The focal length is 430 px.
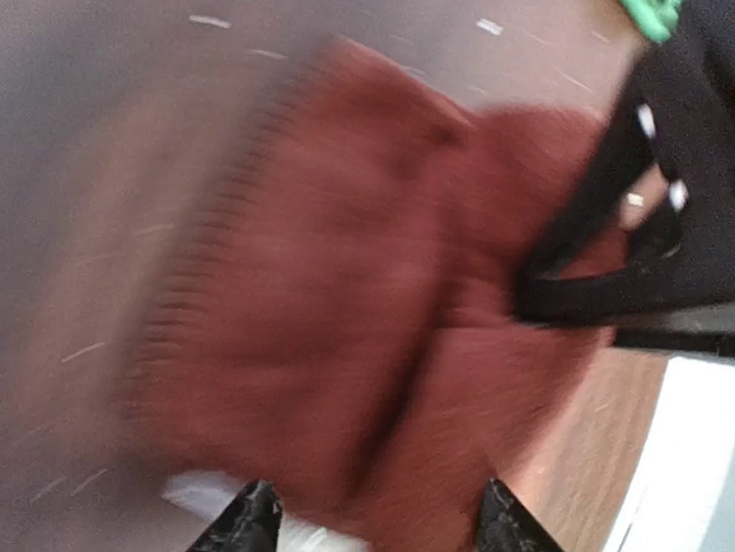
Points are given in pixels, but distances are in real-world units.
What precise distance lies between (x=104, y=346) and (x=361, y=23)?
0.153m

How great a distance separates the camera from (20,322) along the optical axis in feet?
0.343

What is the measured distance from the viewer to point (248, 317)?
0.407ft

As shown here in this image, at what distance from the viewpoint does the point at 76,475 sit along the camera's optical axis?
105mm

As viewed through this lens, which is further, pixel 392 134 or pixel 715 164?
pixel 392 134

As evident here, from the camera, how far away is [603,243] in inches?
4.72

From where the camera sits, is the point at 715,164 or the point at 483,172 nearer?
the point at 715,164

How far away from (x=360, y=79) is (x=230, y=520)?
0.450ft

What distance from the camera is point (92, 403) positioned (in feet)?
0.360

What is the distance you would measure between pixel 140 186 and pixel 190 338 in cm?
5.1

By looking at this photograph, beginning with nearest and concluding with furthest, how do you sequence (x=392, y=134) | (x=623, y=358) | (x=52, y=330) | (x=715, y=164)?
(x=715, y=164)
(x=52, y=330)
(x=392, y=134)
(x=623, y=358)

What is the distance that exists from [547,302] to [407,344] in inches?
1.67

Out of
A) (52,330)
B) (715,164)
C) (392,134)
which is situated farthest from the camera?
(392,134)

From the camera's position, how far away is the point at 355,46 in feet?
0.496

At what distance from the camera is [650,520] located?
18.0cm

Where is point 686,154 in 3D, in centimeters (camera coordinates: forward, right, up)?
(6.6, 6.3, 2.4)

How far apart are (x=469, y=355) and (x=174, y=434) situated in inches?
3.61

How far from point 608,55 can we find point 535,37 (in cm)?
6.3

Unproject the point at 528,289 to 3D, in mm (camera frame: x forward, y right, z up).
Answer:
(123, 48, -4)

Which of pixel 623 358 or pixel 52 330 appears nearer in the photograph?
pixel 52 330

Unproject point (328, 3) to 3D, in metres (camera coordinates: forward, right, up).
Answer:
(0.151, -0.016, 0.112)

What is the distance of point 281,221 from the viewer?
0.431 feet

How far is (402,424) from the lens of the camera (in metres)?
0.116
